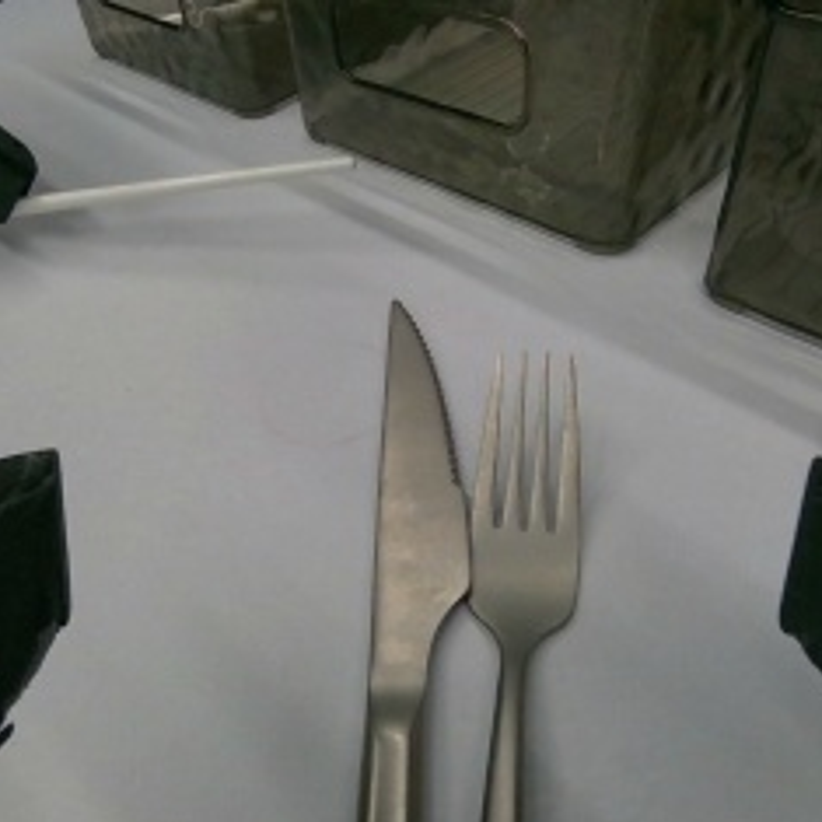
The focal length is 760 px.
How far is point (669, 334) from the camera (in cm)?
20.2
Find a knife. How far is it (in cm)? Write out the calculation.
Location: (421, 582)
Edges: (377, 570), (468, 575)
Apparent size = √((468 - 377)² + (575 - 570)²) = 91 px
Real size ≈ 1.9 cm
Depth = focal length × real size / apparent size = 760 × 1.9 / 91 = 15.9 cm
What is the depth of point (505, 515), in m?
0.170
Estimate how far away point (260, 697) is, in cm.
15.1
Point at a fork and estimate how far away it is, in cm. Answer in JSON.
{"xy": [522, 540], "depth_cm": 16.5}
